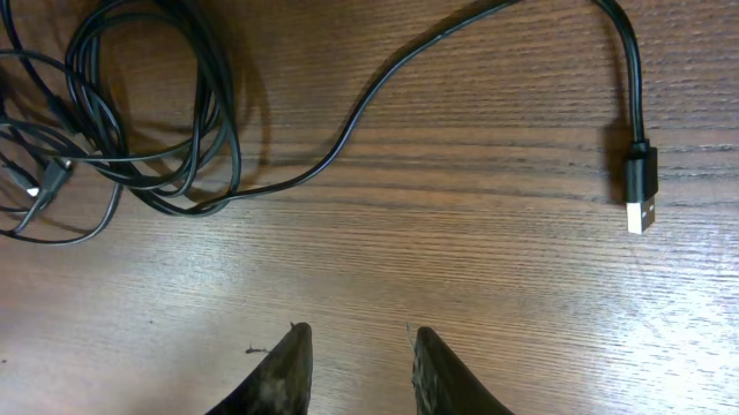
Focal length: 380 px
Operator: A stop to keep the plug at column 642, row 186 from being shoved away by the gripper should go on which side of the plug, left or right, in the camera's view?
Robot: right
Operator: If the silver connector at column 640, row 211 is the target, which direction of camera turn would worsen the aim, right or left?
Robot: left
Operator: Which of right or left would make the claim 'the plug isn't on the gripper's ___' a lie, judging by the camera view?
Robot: right
